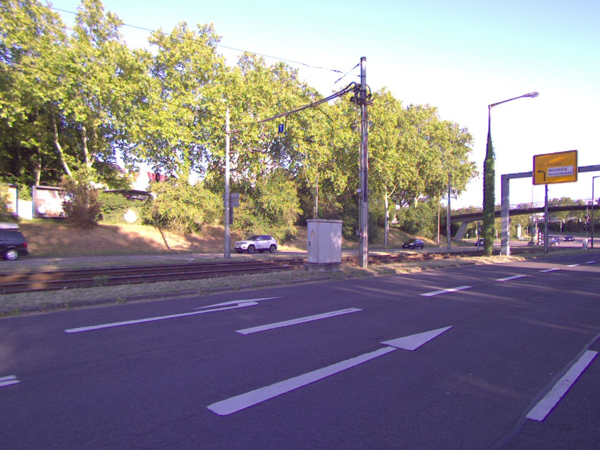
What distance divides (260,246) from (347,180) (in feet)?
117

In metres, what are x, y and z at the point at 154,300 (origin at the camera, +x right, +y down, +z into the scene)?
(-3.10, 1.54, 8.28)

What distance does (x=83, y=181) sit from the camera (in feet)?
104

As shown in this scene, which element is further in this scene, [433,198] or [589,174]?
[433,198]

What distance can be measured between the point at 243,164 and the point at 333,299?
4482 cm

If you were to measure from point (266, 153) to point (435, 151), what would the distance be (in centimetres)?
2948

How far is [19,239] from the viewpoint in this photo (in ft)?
72.4

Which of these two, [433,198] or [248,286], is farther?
[433,198]

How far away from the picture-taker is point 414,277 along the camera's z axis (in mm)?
14019

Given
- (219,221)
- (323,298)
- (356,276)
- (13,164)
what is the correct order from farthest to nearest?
(219,221) > (13,164) > (356,276) > (323,298)

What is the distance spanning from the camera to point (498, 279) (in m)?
13.8

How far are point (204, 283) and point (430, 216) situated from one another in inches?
2872

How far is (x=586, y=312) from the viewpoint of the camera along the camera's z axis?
8337 mm

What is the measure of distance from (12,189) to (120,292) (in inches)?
1325

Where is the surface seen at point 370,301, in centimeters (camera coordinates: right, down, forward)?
(153, 161, 876)

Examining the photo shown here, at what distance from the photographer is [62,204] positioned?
36720mm

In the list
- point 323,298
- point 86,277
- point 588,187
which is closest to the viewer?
point 323,298

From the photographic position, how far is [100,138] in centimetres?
3322

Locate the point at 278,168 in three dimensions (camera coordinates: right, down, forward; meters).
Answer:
(-2.98, -7.23, 52.69)

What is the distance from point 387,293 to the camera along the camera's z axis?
1008cm

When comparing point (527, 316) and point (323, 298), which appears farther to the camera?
point (323, 298)

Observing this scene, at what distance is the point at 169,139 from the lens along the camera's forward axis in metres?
32.7

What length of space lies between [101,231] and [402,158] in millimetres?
47752
